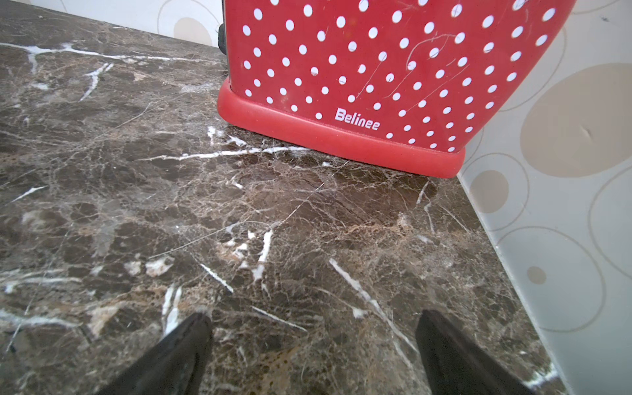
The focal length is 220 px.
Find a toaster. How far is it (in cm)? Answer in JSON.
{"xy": [376, 68], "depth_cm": 17.6}
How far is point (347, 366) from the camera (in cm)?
14.4
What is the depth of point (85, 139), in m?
0.195
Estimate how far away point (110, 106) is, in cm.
22.2
